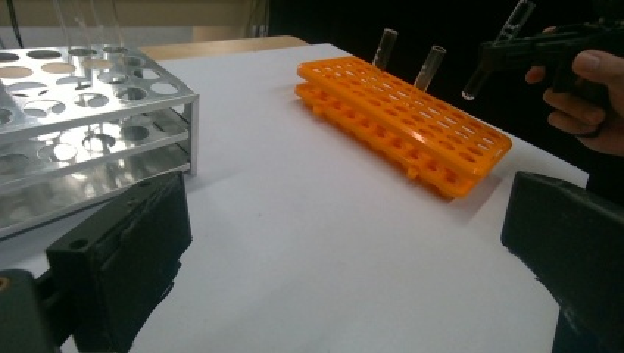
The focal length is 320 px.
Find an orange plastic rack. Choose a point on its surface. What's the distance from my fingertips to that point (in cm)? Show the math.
Where the fingertips would meet: at (340, 182), depth ≈ 11.2 cm
Orange plastic rack: at (448, 149), depth ≈ 31.8 cm
Forward = object depth − fingertip depth = 31.8 − 11.2 = 20.6 cm
Right of the fingertips ≈ 12.6 cm
Down from the fingertips ≈ -2.9 cm
Distance = √(forward² + right² + down²) = √(20.6² + 12.6² + (-2.9)²) = 24.3 cm
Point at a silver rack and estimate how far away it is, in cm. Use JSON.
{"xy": [100, 113], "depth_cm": 18.4}
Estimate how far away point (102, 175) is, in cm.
21.5
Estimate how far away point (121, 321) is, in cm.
6.2
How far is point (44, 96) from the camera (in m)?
0.18
